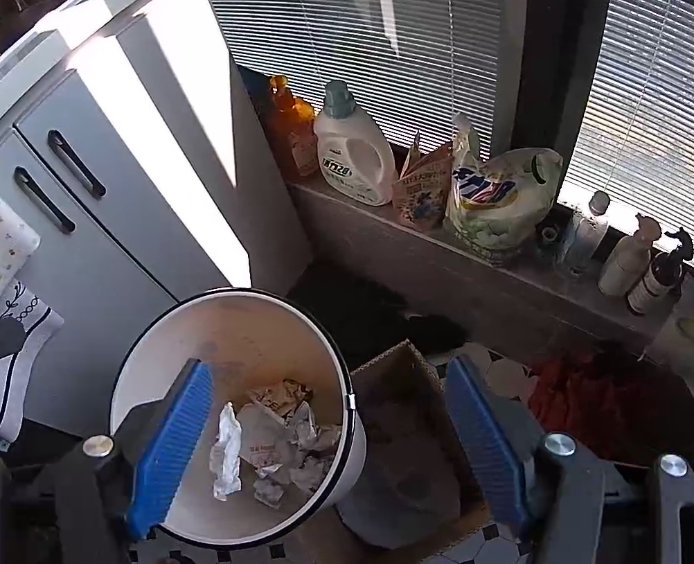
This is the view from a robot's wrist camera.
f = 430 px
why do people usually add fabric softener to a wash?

to make clothes softer and cut static

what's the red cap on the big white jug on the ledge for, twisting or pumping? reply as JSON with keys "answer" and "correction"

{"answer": null, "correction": "The cap on the white jug isn't red, it's a grey-green colour."}

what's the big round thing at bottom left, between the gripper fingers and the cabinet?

It's a white bin with a dark rim.

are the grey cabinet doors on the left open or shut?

The cabinet doors are shut.

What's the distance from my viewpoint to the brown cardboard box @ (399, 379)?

approx. 70.7 centimetres

